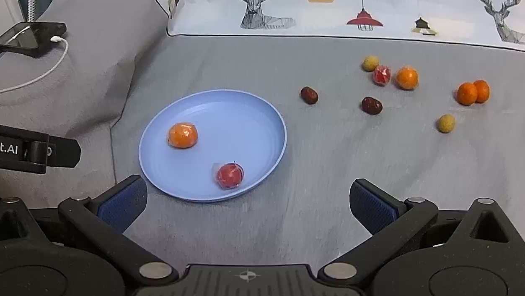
Keeping the red fruit near x=229, y=176 where it is, which way must the phone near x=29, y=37 be moved to reach it, right or left? Right.
Is the red fruit near x=229, y=176 slimmer than 5 cm? Return a boolean. True
Which side of the image would the blue plate near x=238, y=126 move toward on its way to the phone, the left or the right? Left.
The red fruit near x=229, y=176 doesn't move. Which direction in the frame, up or down, does the phone have to travel to reach it? Down.
